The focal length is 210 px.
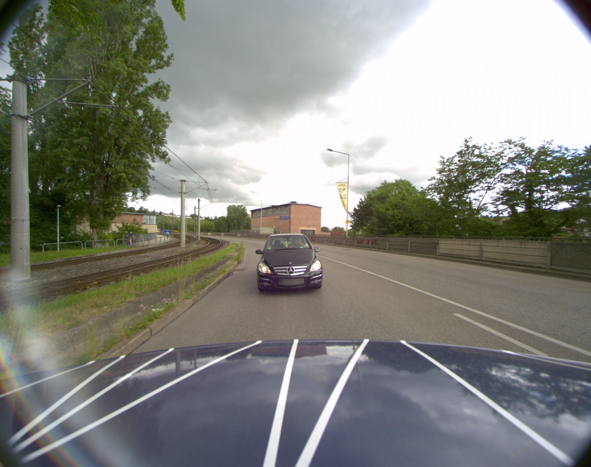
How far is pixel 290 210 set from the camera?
52983 mm

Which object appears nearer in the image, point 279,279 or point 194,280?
point 279,279

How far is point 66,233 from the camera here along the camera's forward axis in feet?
64.3

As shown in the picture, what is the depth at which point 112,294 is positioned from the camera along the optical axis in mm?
4836

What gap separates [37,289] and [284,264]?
7.44 m

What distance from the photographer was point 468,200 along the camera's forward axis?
53.3ft

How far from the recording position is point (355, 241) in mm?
19282

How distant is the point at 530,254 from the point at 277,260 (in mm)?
8795

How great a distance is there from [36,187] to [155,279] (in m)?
26.7

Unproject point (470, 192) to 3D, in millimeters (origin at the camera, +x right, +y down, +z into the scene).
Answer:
(13309, -3329, 15896)

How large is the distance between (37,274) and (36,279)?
115cm

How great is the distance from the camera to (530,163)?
1298 cm

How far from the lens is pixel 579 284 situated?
5794mm

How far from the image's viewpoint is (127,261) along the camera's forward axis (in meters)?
12.3

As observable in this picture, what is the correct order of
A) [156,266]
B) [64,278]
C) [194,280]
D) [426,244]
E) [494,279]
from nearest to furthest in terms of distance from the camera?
[194,280], [494,279], [64,278], [156,266], [426,244]

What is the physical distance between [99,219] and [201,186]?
10.3 metres

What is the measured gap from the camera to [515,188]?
1596 centimetres

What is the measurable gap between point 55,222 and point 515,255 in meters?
33.7

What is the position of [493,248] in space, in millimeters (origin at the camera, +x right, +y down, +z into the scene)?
(8015, 528, 8464)

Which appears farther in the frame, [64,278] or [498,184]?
[498,184]

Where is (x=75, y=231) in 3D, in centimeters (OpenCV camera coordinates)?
(-2204, -41, 2068)

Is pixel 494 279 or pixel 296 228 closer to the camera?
pixel 494 279

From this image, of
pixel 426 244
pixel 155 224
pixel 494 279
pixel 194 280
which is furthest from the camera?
pixel 155 224
